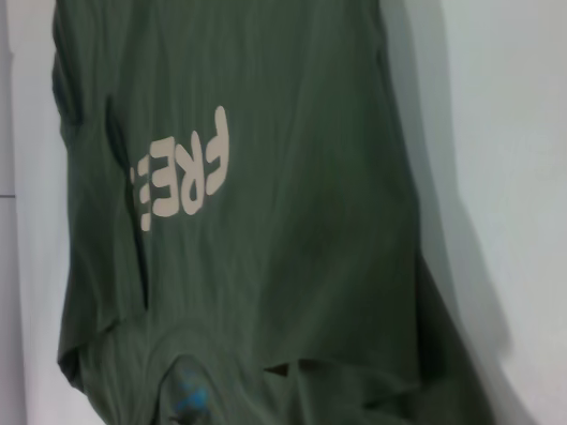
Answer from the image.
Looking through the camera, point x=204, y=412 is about 404 mm away.
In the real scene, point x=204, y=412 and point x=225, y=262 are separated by 101 mm, point to point.
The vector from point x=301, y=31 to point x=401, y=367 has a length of 151 mm.
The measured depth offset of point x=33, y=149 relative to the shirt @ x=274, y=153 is 502 mm.
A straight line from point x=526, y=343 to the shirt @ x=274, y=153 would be 154 mm long.
